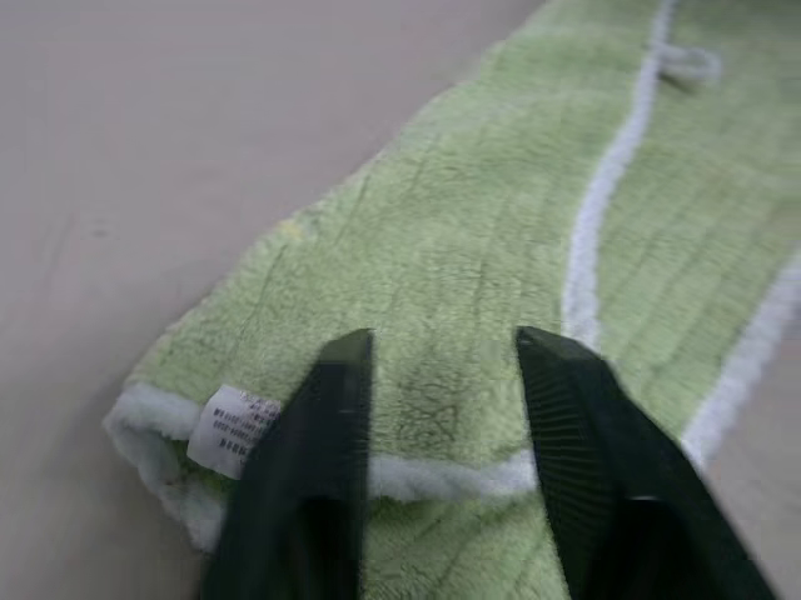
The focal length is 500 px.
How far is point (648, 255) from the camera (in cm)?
16.1
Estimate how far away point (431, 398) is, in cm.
11.6
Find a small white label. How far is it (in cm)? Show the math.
Location: (232, 428)
Opposite edges: (205, 467), (252, 394)
Span in pixels = √((252 - 205)² + (467 - 394)²) = 87 px
True span ≈ 1.8 cm
Distance = focal length × true span / span in pixels = 500 × 1.8 / 87 = 10.3 cm
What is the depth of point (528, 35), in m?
0.187
